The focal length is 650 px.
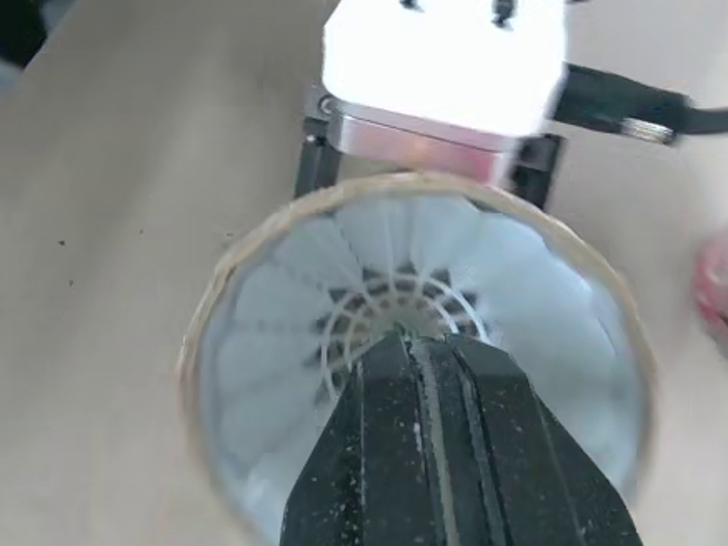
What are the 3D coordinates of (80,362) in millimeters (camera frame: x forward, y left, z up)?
(223, 97, -31)

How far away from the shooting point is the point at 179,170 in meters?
0.252

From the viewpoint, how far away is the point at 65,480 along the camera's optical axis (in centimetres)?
20.9

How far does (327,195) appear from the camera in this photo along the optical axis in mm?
112

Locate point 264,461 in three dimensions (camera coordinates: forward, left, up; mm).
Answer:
(111, 17, -33)

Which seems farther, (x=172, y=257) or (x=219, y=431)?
(x=172, y=257)

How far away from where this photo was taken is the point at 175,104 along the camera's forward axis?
26.2cm

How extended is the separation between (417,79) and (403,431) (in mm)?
83

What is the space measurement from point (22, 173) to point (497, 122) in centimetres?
19.6

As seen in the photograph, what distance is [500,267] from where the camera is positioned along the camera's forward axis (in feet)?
0.378

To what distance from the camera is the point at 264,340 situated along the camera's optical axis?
0.116 meters

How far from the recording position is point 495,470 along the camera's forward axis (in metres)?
0.062

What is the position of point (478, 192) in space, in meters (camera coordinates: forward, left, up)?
(0.111, -0.019, 0.014)

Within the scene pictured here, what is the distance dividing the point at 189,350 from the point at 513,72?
80 millimetres

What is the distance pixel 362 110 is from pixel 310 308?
43 millimetres

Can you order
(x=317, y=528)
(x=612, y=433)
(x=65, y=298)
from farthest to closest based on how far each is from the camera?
(x=65, y=298) > (x=612, y=433) > (x=317, y=528)

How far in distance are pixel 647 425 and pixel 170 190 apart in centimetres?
19.9

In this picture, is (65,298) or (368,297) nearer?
(368,297)

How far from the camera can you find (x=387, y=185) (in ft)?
0.369

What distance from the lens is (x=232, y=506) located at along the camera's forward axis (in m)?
0.106

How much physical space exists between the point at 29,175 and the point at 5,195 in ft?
0.037

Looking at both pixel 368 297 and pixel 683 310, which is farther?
pixel 683 310

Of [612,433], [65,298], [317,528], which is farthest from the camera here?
[65,298]
